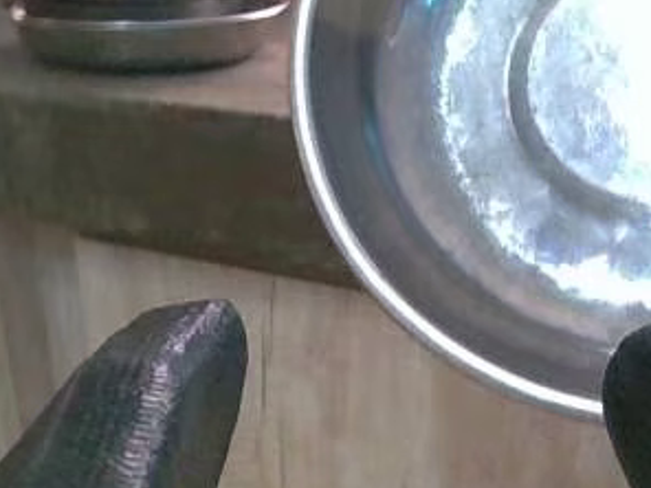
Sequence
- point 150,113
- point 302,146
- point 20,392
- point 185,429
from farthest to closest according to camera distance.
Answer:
point 20,392 → point 150,113 → point 302,146 → point 185,429

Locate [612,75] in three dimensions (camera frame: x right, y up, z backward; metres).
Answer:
(0.067, 0.039, -0.206)

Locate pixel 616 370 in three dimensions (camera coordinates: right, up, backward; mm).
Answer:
(33, -15, -101)

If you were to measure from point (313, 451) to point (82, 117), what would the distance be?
0.748 ft

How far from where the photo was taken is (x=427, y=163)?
0.211 meters

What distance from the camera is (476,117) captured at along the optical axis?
213mm

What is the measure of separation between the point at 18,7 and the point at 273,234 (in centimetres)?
20.3

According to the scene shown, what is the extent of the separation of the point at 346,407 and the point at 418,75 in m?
0.314

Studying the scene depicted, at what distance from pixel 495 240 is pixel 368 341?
27.3 centimetres

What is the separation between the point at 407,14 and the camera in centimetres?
20.9

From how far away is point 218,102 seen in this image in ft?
1.510

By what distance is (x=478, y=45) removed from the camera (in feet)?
0.699

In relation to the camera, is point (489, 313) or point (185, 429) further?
point (489, 313)

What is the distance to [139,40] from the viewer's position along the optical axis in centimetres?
50.5

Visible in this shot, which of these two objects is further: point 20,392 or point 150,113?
point 20,392

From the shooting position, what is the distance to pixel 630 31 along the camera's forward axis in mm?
205

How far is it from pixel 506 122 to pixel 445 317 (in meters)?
0.057

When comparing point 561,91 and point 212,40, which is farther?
point 212,40

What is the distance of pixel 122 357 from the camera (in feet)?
0.260

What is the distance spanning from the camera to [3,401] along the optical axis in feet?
1.838

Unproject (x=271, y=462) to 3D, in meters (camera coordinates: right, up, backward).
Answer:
(-0.032, -0.131, -0.536)

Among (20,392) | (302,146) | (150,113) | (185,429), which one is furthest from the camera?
(20,392)

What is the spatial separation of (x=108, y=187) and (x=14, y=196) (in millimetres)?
67
